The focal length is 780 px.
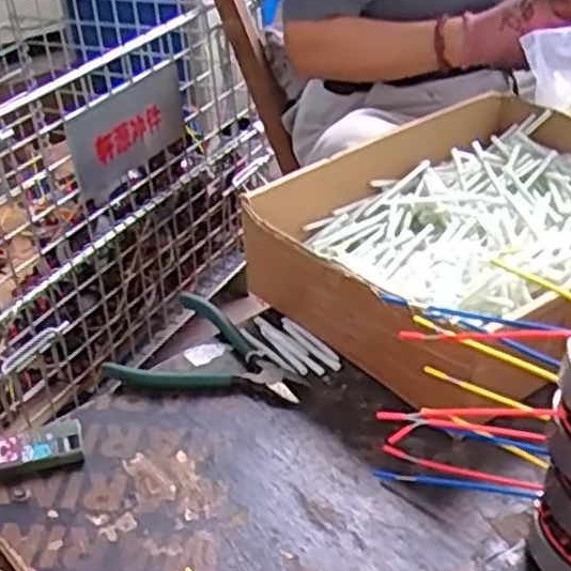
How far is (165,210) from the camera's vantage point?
125.4cm

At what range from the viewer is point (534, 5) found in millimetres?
883

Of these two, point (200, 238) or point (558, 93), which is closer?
point (558, 93)

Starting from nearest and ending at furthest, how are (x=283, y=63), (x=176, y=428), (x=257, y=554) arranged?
(x=257, y=554)
(x=176, y=428)
(x=283, y=63)

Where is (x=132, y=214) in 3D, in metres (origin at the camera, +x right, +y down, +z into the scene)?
(-0.235, -0.108, 1.189)

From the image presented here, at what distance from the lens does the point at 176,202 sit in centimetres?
128.1

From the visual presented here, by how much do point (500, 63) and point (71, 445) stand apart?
68.0cm

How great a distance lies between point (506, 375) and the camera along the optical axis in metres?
0.50

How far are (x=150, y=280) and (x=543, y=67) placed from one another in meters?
0.75

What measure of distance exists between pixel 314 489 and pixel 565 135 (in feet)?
1.38

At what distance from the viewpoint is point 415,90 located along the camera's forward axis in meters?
1.05

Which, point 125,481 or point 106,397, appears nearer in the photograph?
point 125,481

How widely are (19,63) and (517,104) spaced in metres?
1.35

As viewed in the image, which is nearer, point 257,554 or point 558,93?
point 257,554

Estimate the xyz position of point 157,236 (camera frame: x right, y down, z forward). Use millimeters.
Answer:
(-209, -79, 1271)

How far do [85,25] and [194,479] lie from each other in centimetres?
124.2

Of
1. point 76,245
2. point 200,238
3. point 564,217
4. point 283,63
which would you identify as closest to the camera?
point 564,217

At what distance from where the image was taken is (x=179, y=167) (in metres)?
1.28

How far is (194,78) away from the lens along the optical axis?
134.0 cm

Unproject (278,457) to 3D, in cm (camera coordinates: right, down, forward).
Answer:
(-0.5, 11.5, 51.8)

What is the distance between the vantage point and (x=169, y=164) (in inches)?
49.27

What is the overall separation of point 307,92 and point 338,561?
818mm

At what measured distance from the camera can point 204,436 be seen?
532 millimetres
